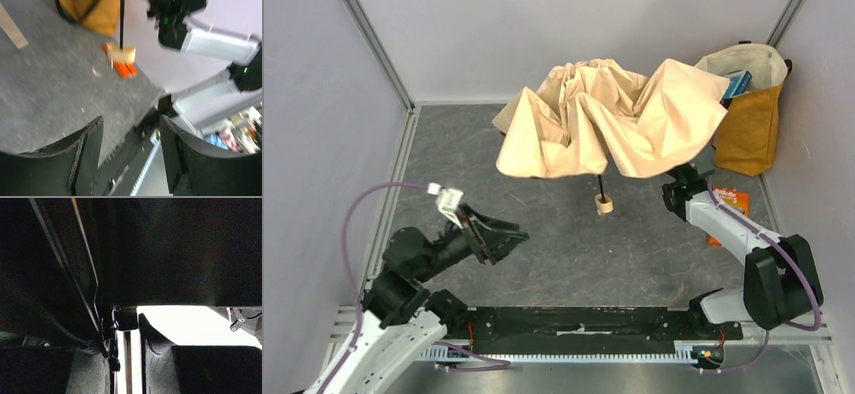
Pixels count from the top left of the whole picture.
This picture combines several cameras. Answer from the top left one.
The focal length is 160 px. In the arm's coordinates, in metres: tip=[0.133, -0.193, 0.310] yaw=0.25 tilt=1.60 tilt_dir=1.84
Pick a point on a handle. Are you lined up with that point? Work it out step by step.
Handle: pixel (123, 53)
Spot straight below the gripper: (42, 186)
Gap right in the picture ≈ 0.014 m
Gap up in the picture ≈ 0.182 m
Picture right, in the arm's axes = (cos(yaw), sin(yaw)) = (cos(0.25), sin(0.25)) = (0.969, 0.247)
Picture up, in the arm's axes = (-sin(yaw), cos(yaw)) = (-0.247, 0.969)
Move = gap right · picture right + gap up · picture up = 0.014 · (0.969, 0.247) + 0.182 · (-0.247, 0.969) = (-0.031, 0.180) m
Target = tip + move = (0.133, -0.193) + (-0.031, 0.180) = (0.102, -0.013) m
Distance to move = √((-0.031)² + 0.180²) = 0.183 m
Lined up (within 0.02 m)? 0.183 ≥ 0.02, so no
